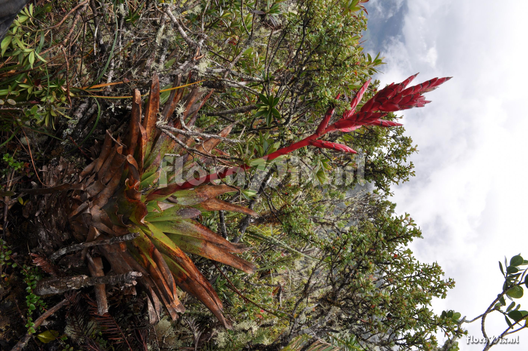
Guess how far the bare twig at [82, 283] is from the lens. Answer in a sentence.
The bare twig at [82, 283] sits 82.5 cm from the camera.
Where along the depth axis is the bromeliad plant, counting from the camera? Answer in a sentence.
The bromeliad plant is at a depth of 86.9 cm.
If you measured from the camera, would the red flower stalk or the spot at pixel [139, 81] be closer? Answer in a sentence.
In the depth comparison of the red flower stalk and the spot at pixel [139, 81], the closer one is the red flower stalk.
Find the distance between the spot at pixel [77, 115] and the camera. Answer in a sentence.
The camera is separated from the spot at pixel [77, 115] by 99.5 cm.
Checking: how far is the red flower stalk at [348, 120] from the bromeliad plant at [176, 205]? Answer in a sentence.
The bromeliad plant at [176, 205] lies at a distance from the red flower stalk at [348, 120] of about 44.8 cm.
